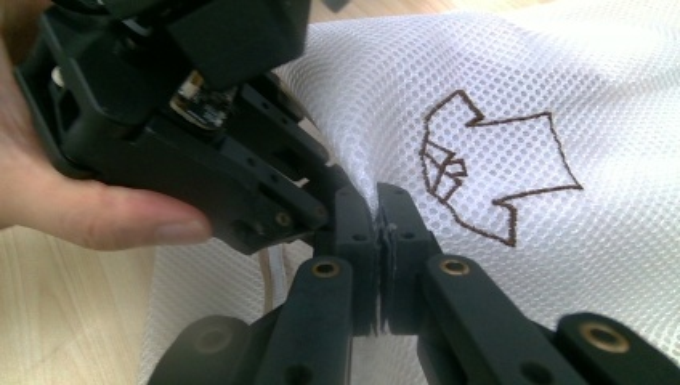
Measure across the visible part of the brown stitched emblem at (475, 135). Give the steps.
True size ~ 5.2 cm
Edges: (445, 100), (526, 195)
Size in pixels = sqrt((526 - 445)**2 + (195 - 100)**2) = 125 px
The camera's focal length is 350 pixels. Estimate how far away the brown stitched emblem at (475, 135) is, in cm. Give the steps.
Depth = focal length * true size / size in pixels = 350 * 5.2 / 125 = 14.6 cm
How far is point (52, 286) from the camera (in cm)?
22.1
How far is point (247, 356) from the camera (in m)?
0.064
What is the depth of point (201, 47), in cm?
6.8
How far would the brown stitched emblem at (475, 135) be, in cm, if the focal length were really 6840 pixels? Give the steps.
Depth = focal length * true size / size in pixels = 6840 * 5.2 / 125 = 284.5 cm
